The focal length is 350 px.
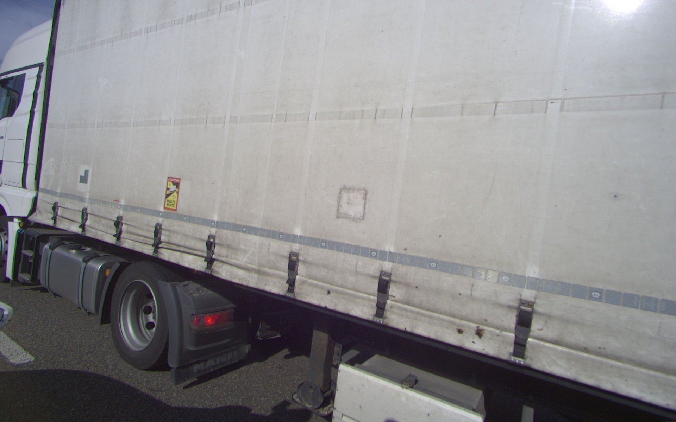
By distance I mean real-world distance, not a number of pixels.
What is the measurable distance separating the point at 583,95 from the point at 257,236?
184 centimetres

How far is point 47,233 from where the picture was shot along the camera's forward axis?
435 cm

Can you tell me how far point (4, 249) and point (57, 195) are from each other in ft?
5.86

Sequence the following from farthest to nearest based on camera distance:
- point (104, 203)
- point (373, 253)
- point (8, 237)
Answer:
point (8, 237)
point (104, 203)
point (373, 253)

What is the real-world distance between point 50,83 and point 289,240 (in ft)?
15.6

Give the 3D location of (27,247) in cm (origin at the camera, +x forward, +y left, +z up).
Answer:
(444, 399, -34)

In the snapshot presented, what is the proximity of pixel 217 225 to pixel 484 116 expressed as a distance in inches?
83.7

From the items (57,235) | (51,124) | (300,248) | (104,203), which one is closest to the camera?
(300,248)

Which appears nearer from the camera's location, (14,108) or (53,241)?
(53,241)

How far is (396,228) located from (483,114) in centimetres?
67

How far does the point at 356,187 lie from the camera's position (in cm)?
198

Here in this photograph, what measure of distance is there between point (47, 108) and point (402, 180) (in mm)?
5097

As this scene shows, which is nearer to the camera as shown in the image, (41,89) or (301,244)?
(301,244)

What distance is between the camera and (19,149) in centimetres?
465

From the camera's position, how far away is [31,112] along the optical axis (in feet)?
15.0

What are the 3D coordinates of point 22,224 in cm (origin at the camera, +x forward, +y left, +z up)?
(449, 410, -5)

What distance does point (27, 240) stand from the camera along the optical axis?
444cm

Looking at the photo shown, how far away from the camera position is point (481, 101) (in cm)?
151

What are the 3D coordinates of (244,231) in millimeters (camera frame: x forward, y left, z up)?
(2332, 637, -69)

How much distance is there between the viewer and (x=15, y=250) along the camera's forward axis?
4485 millimetres

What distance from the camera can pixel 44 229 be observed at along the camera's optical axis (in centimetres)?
453

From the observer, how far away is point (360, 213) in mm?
1944

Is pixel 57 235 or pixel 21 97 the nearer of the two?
pixel 57 235
